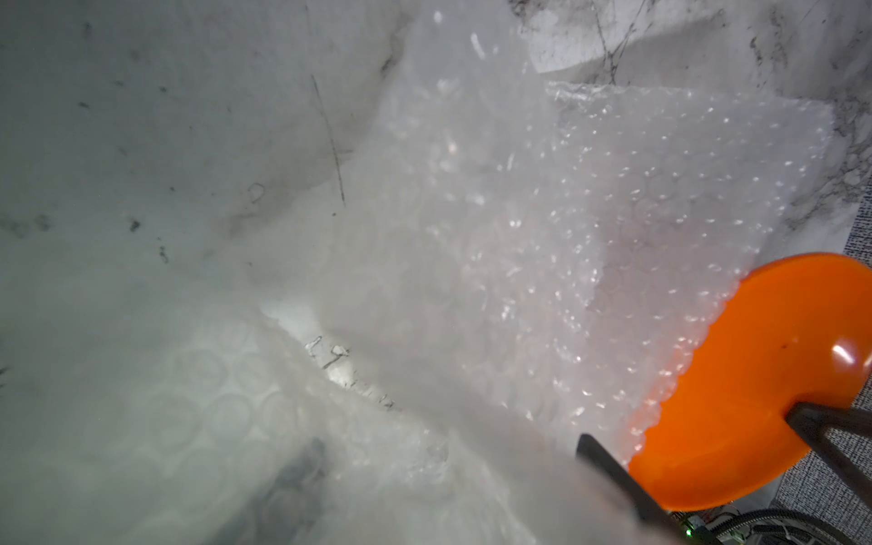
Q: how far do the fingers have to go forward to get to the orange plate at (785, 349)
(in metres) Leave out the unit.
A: 0.06
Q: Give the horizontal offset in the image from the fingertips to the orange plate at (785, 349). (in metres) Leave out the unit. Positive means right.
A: 0.17
